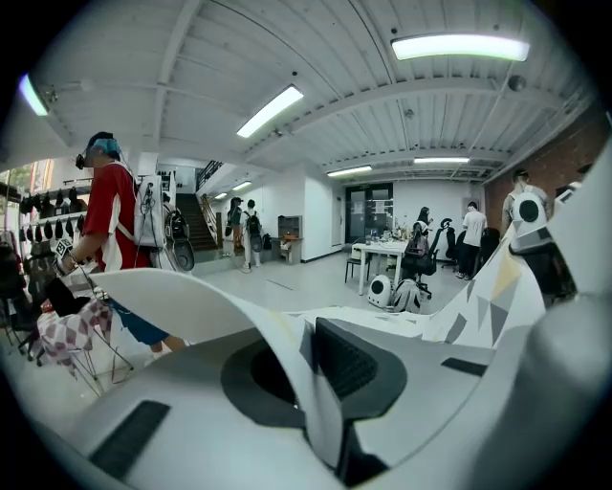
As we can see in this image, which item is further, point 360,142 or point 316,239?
point 316,239

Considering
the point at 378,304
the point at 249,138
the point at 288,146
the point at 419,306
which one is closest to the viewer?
the point at 419,306

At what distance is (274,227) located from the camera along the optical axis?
4.551m

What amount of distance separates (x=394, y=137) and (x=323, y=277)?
132.81 inches

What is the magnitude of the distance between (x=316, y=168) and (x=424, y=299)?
4.239m

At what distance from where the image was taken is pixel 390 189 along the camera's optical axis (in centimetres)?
457.5

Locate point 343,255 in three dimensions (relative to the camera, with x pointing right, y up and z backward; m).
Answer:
(1.275, -0.306, -5.044)

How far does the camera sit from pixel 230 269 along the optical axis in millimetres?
3353

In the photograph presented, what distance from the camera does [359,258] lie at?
2.573m

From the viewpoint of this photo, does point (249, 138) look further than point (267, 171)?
No

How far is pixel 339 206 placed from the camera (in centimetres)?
540.8

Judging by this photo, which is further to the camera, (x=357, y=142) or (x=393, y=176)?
(x=393, y=176)

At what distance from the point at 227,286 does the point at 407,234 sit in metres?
4.017

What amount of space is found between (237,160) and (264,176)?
1478 millimetres

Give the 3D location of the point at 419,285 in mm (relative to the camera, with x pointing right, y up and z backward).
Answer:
(1857, -655, -2020)

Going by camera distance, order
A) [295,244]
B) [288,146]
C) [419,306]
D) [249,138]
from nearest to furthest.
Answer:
1. [419,306]
2. [249,138]
3. [288,146]
4. [295,244]

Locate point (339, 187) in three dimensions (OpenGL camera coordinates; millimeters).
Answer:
(1251, 2325, -5343)

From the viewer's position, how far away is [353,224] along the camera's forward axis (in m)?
5.596

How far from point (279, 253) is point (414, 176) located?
4.881m

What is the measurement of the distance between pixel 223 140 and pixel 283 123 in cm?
139.1

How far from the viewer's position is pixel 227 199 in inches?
211.64

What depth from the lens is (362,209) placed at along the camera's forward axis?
5.286 metres

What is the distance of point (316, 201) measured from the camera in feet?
14.012
